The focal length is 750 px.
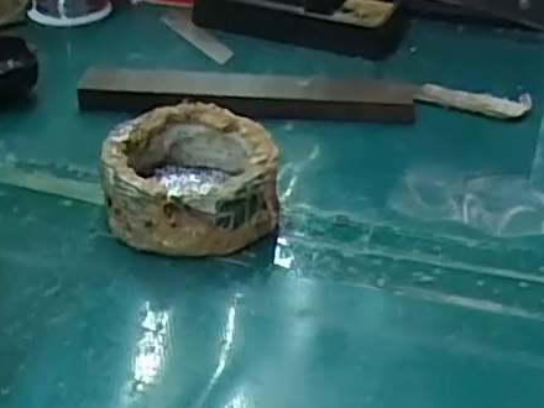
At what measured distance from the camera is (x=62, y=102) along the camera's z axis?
47.1 centimetres

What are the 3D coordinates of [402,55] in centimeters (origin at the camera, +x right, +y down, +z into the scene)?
(9.4, -10.8, 54.2)

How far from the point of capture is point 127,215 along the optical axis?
0.352 m

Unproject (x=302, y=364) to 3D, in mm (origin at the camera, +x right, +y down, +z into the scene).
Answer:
(13, 66, 311)

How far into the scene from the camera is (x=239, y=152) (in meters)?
0.406

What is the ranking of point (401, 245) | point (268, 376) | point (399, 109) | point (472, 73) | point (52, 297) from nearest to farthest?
1. point (268, 376)
2. point (52, 297)
3. point (401, 245)
4. point (399, 109)
5. point (472, 73)

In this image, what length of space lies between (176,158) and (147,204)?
3.09 inches

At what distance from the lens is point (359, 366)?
0.309 m

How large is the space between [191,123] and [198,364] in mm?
143

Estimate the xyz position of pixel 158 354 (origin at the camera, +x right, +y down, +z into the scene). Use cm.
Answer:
(-4.7, 6.2, 31.2)

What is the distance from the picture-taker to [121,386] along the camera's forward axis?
0.299 m

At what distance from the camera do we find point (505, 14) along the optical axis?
0.586m

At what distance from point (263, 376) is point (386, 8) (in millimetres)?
345

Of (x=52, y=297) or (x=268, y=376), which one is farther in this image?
(x=52, y=297)

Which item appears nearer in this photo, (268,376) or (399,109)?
(268,376)

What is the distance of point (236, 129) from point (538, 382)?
191 millimetres

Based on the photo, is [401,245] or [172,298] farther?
[401,245]

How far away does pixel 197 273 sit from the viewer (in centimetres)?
35.5

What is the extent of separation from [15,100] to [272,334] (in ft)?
0.802

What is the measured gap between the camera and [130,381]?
0.301 meters

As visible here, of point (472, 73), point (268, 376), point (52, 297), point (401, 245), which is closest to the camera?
point (268, 376)

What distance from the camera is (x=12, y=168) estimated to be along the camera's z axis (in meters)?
0.418

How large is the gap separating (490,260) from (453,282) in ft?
0.088
